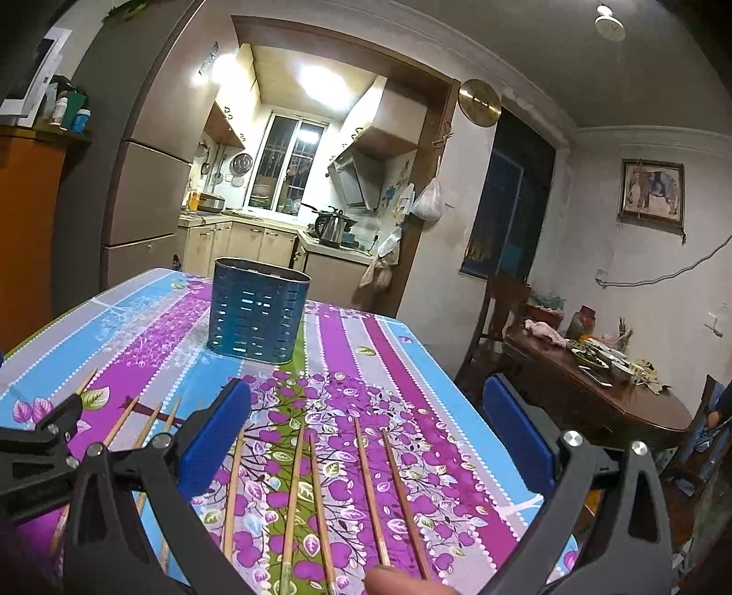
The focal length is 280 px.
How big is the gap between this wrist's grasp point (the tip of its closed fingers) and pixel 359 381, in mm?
335

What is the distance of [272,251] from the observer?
3045 mm

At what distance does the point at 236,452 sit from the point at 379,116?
1959mm

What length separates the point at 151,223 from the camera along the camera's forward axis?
847mm

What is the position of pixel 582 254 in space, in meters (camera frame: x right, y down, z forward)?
(1.723, -0.387, 1.744)

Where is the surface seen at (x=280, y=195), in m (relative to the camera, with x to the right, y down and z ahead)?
(-1.160, -1.427, 3.406)

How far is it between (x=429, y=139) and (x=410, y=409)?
1.703m

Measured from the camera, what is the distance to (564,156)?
5.966 ft

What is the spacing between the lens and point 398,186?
78.76 inches

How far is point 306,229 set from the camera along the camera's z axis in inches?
118.70

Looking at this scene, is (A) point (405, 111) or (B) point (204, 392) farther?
(A) point (405, 111)

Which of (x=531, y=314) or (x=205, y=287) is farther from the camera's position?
(x=531, y=314)

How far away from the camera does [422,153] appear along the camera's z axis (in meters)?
1.637

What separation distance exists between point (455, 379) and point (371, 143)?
77.49 inches

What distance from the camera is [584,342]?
1063mm

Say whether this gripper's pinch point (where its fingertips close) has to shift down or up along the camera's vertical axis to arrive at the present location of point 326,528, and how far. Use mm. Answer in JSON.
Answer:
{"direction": "down", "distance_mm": 160}

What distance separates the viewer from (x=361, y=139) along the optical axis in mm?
1936

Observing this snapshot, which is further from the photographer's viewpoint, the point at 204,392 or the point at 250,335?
the point at 250,335

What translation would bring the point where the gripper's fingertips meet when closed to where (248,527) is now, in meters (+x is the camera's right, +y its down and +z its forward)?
(-0.100, 0.150, 0.032)

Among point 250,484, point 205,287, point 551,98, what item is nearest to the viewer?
point 250,484

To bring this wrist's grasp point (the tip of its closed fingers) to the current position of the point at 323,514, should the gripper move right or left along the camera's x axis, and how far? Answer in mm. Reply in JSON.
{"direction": "left", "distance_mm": 41}

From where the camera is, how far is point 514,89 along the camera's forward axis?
146.1 cm

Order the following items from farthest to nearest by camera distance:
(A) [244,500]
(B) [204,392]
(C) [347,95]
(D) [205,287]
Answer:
(C) [347,95]
(D) [205,287]
(B) [204,392]
(A) [244,500]

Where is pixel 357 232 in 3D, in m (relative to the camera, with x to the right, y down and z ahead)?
(-0.101, -0.690, 2.704)

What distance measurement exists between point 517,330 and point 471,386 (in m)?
0.847

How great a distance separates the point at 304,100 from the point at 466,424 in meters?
3.510

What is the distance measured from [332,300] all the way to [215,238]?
1319 mm
